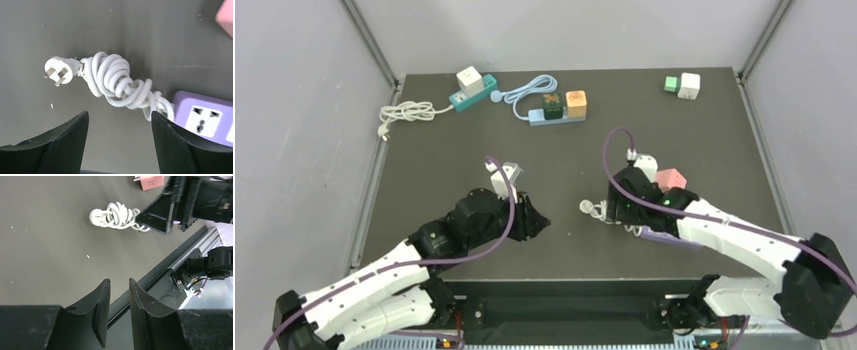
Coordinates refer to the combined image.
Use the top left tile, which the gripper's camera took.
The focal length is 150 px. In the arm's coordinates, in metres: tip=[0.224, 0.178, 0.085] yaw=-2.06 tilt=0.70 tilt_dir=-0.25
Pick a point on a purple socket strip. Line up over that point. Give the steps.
Purple socket strip: pixel (208, 123)
Where the gripper would land: (124, 106)
Error right in the image: about 0.097 m
Error up in the image: about -0.019 m
Image right, in the arm's axes = (cos(yaw), sin(yaw)) = (cos(-2.06), sin(-2.06)) = (-0.470, -0.883)
Image up, in the arm's axes = (-sin(yaw), cos(yaw)) = (0.883, -0.470)
Move = error right * image right + error up * image up = 0.097 * (-0.470, -0.883) + (-0.019) * (0.883, -0.470) = (-0.062, -0.077) m
Goal = tip + move = (0.224, 0.178) + (-0.062, -0.077) = (0.162, 0.101) m
Distance to move = sqrt((-0.062)^2 + (-0.077)^2) = 0.099 m
Lined up to begin with (within 0.02 m)? 0.099 >= 0.02, so no
